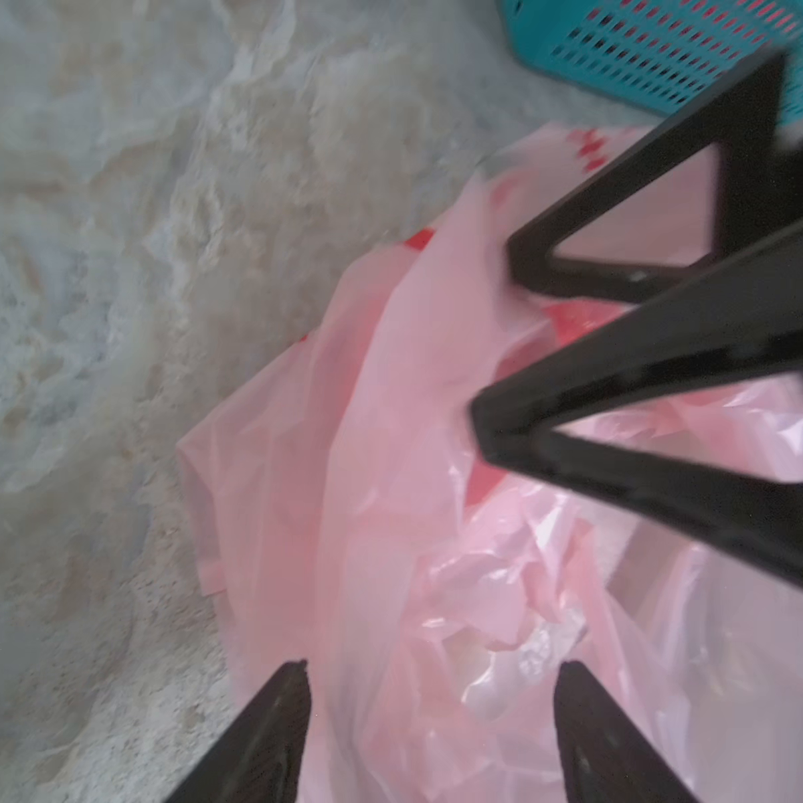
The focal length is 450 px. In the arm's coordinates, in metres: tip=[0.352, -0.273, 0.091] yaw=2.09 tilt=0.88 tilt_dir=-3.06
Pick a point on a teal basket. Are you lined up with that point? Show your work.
Teal basket: at (648, 51)
Spot straight below the gripper: (342, 630)
Offset right in the picture ≈ 0.155 m
Offset up in the picture ≈ 0.300 m
Picture right, in the arm's axes = (cos(yaw), sin(yaw)) = (cos(2.09), sin(2.09)) = (-0.496, 0.868)
Picture up, in the arm's axes = (-sin(yaw), cos(yaw)) = (-0.868, -0.496)
Move = offset right × picture right + offset up × picture up = 0.155 × (-0.496, 0.868) + 0.300 × (-0.868, -0.496) = (-0.337, -0.014) m
New position = tip + move = (0.352, -0.273) + (-0.337, -0.014) = (0.015, -0.287) m
Length of the move = √((-0.337)² + (-0.014)²) = 0.337 m
Lined up (within 0.02 m)? 0.337 ≥ 0.02, so no
